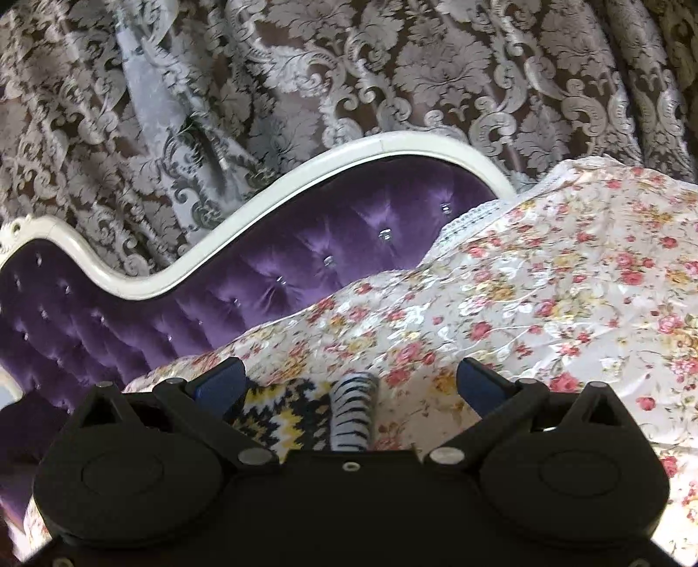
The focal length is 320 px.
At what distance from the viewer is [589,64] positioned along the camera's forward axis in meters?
0.300

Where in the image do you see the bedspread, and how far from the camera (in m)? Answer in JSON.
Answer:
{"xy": [545, 284], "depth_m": 0.274}

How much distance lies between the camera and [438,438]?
0.658 feet

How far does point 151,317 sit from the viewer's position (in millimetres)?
561

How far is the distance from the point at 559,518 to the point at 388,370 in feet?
0.838

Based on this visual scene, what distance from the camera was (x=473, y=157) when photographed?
17.85 inches

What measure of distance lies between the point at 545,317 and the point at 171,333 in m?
0.615

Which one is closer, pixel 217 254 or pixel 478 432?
pixel 478 432

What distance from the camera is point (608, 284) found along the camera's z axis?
0.740 feet

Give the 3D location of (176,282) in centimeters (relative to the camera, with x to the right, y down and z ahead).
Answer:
(-33.3, -0.5, 55.0)

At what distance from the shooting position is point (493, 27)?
333 mm

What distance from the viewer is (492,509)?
41mm

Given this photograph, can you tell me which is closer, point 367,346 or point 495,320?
point 495,320

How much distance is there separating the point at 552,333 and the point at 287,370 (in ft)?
0.928

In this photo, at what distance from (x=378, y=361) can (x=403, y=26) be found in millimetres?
449

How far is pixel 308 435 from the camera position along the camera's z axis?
243 mm

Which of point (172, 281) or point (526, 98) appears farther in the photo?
point (172, 281)

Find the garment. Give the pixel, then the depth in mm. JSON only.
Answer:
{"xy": [279, 414], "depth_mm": 284}

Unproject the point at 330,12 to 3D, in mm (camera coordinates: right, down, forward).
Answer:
(-35, -411, 360)
